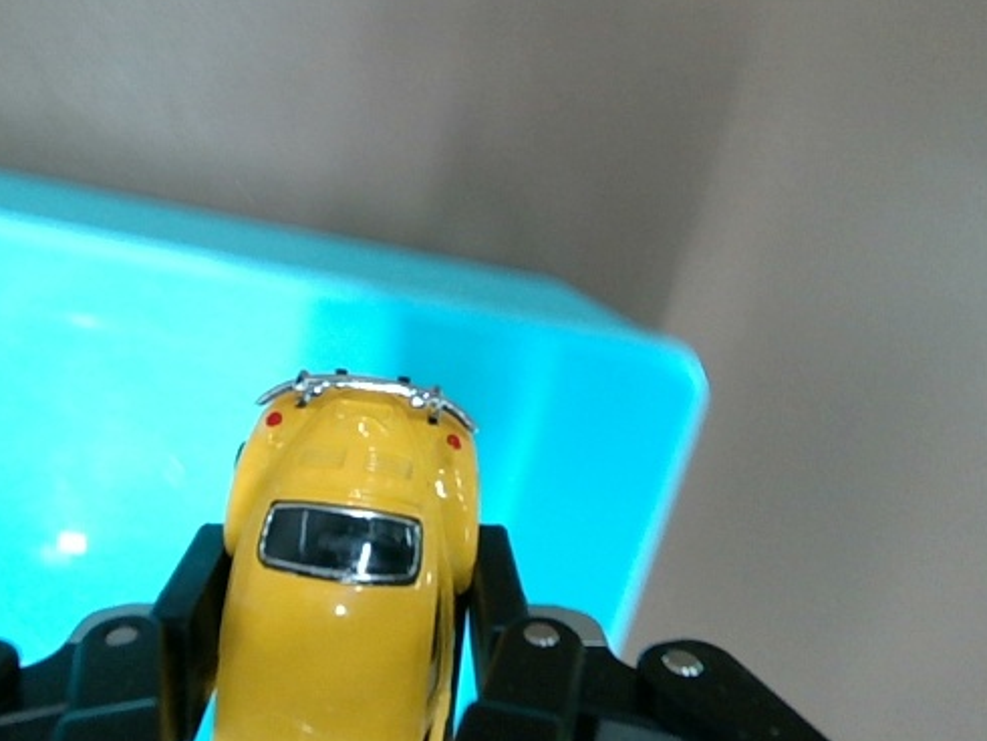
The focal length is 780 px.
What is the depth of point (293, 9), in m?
0.288
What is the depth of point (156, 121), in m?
0.293
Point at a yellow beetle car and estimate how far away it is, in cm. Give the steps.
Pixel: (351, 520)
Edges: (232, 557), (472, 569)
Size in pixels = √((472 - 232)² + (569 - 557)²) = 240 px
True size ≈ 4.2 cm
Distance from the camera = focal length · true size / size in pixels = 780 · 4.2 / 240 = 13.7 cm
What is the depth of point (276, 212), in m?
0.307
